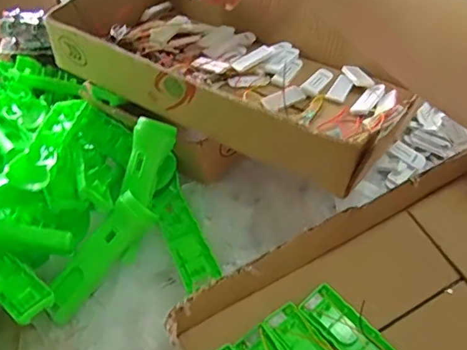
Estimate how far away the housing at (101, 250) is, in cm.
51.8
